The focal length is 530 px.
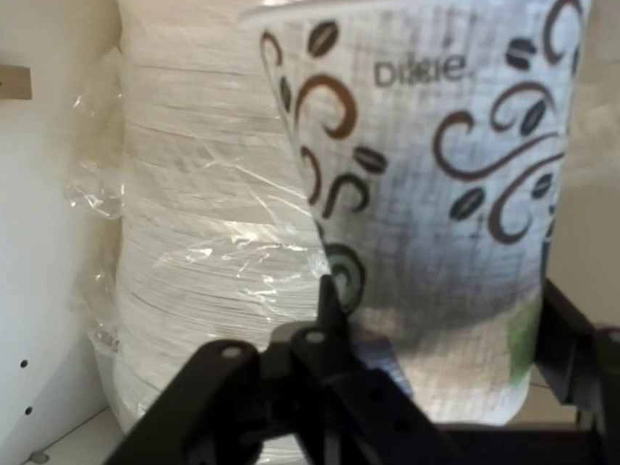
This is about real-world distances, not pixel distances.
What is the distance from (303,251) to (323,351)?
0.151m

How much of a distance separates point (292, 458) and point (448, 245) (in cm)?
20.8

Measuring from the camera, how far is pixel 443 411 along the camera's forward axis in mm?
142

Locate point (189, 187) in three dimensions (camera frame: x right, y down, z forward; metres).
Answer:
(-0.062, -0.023, 0.279)

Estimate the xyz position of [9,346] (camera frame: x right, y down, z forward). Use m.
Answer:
(-0.172, 0.066, 0.311)

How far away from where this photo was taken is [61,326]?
1.116 feet

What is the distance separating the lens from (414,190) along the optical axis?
11.2cm

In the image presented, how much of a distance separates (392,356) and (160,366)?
0.200m

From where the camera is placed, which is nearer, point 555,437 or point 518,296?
point 555,437

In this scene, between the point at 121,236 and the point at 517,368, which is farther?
the point at 121,236

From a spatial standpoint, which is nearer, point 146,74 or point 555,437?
point 555,437

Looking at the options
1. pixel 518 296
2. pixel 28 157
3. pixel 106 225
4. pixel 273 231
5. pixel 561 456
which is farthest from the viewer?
pixel 106 225

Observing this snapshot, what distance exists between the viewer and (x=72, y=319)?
34.6cm

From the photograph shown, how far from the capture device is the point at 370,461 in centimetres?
8.2

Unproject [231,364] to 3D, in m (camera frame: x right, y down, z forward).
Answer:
(-0.016, 0.027, 0.111)

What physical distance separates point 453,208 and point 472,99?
24mm

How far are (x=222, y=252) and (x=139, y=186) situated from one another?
6.5cm

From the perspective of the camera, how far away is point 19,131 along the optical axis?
29.6cm

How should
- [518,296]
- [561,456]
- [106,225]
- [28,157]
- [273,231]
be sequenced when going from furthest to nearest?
1. [106,225]
2. [28,157]
3. [273,231]
4. [518,296]
5. [561,456]

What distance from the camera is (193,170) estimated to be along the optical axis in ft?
0.908

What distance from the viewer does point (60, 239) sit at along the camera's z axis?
1.072 ft

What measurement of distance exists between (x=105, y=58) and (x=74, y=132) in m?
0.047

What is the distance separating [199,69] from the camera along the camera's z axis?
10.49 inches
